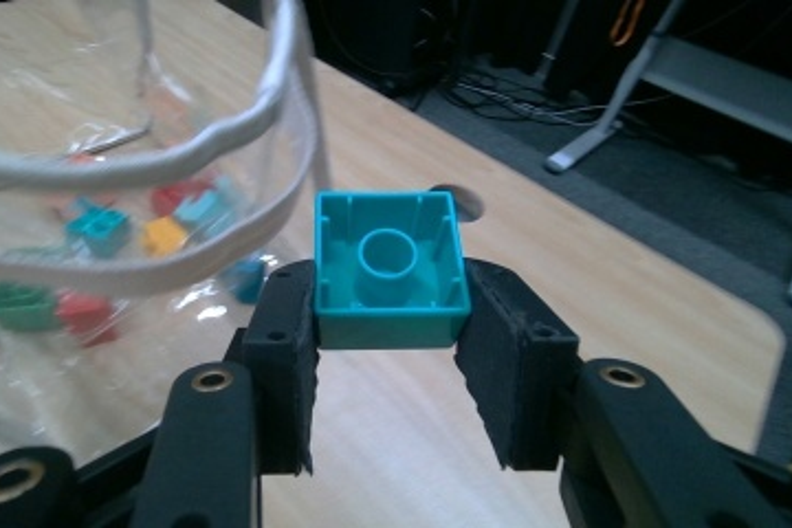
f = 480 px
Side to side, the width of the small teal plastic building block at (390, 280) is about 0.03 m.
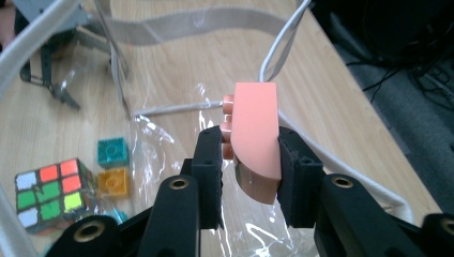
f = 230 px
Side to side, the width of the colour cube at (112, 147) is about 0.04 m.
